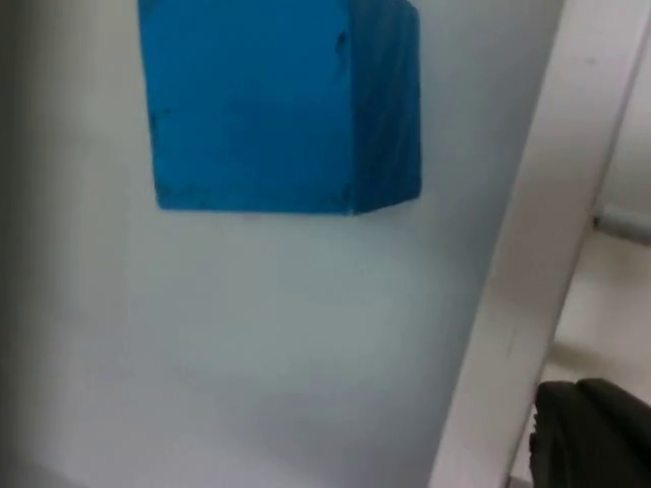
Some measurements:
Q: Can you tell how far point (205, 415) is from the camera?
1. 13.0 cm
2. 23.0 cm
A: 2.
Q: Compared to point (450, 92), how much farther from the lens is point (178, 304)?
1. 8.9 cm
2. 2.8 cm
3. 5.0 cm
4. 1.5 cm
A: 3.
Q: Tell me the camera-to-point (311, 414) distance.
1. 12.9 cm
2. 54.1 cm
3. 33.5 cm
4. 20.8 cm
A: 4.
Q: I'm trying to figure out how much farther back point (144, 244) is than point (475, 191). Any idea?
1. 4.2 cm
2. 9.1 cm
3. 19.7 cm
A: 1.
